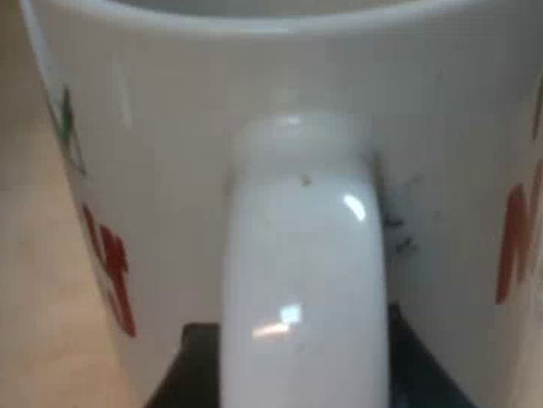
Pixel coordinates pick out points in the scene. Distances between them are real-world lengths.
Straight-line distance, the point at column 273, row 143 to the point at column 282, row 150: 2 mm.
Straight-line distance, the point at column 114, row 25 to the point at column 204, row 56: 12 mm.
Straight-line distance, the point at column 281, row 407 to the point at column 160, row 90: 43 mm.
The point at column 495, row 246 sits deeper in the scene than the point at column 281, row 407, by 56 mm.
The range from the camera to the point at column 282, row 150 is 103 mm.
